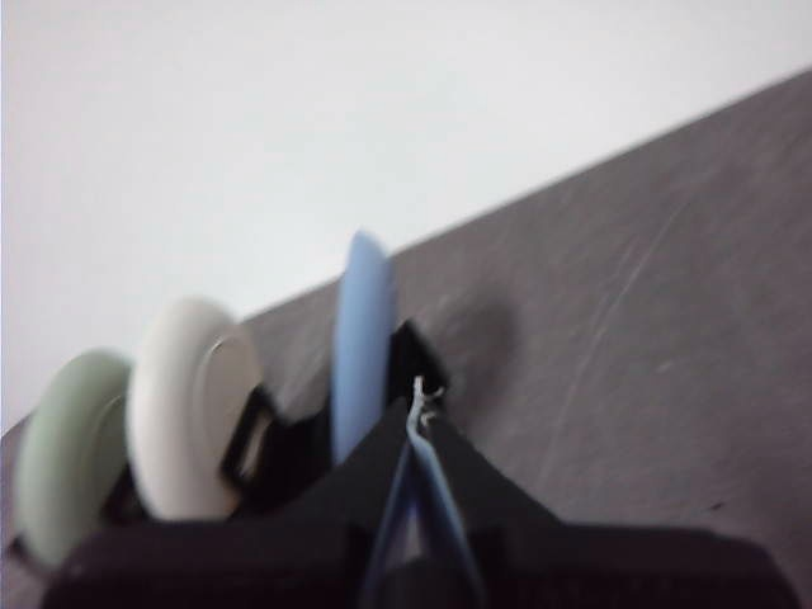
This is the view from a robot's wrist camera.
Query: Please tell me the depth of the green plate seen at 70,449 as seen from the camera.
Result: Roughly 453 mm from the viewpoint.
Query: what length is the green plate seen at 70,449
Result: Somewhere around 178 mm.
